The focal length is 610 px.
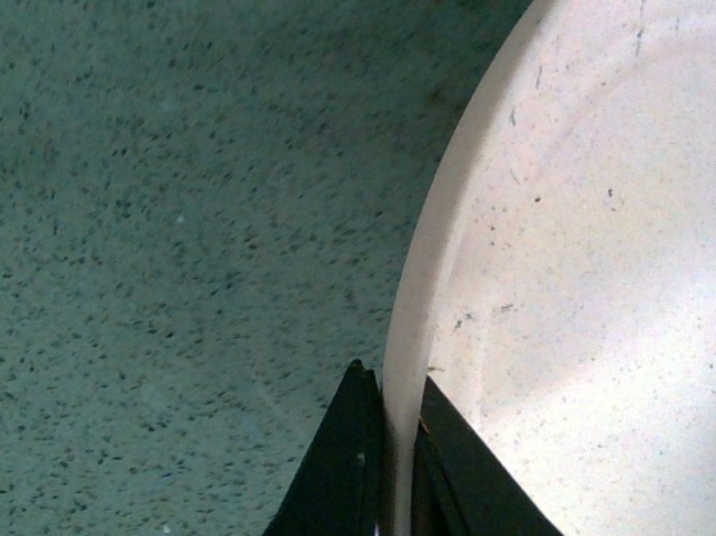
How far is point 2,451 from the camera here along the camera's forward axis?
0.625ft

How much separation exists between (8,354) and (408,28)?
0.180m

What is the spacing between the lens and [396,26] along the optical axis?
8.83 inches

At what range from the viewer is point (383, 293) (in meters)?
0.225

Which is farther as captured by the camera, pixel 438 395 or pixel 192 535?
pixel 192 535

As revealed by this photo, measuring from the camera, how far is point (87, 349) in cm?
19.7

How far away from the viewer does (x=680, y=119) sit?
0.132 metres

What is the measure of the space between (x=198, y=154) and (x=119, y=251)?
0.042m

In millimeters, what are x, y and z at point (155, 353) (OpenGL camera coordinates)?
(-69, -29, -203)

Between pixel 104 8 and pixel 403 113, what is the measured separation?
110 millimetres

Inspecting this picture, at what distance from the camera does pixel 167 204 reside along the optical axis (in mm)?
203

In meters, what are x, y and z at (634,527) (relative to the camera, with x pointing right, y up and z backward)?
(0.063, -0.060, -0.143)

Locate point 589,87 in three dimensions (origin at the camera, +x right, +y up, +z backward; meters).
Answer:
(0.043, 0.034, -0.116)

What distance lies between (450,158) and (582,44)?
44 millimetres

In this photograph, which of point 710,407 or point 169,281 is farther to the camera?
point 169,281

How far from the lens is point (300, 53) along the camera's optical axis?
0.215m

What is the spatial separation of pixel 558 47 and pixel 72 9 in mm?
164

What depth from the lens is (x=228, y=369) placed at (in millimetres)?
210

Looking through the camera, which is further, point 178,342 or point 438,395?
point 178,342

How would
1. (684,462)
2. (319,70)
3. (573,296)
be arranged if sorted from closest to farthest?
1. (573,296)
2. (684,462)
3. (319,70)

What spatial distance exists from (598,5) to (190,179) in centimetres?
14.2

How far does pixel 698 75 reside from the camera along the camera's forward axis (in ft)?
0.433

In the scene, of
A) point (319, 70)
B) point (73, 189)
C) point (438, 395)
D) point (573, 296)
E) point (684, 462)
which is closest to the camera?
point (438, 395)
